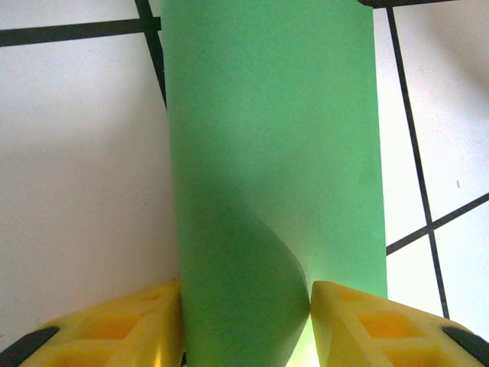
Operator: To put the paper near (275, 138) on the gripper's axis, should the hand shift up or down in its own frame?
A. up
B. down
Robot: A
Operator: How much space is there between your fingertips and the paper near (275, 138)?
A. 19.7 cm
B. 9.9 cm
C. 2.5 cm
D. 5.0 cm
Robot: D
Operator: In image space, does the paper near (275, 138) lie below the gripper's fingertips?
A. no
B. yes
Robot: A
